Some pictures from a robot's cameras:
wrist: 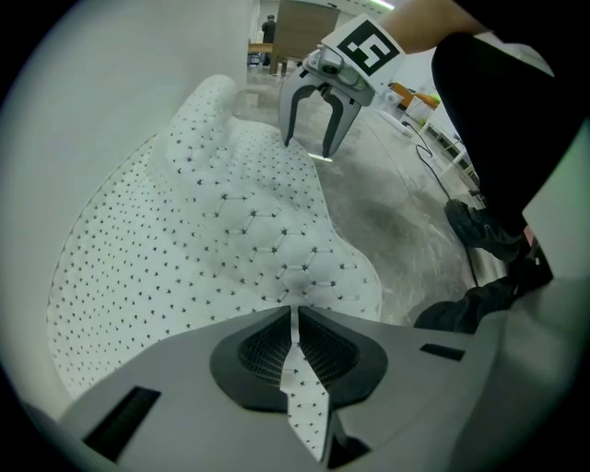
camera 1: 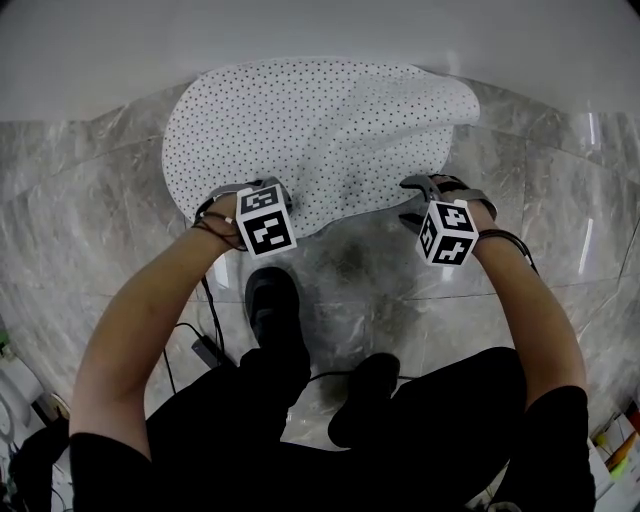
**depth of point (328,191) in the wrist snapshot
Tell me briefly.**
7.5 inches.

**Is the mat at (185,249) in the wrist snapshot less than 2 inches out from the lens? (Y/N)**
N.

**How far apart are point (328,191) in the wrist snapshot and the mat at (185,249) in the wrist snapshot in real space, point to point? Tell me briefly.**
Roughly 7.4 inches.

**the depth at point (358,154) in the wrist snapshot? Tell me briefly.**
Around 10.4 inches.

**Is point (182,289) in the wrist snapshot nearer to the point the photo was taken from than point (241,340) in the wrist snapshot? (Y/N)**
N.

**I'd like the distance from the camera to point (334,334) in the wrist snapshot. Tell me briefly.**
2.5 inches, roughly.

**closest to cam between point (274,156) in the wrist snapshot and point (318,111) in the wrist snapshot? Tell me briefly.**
Point (274,156) in the wrist snapshot is nearer the lens.

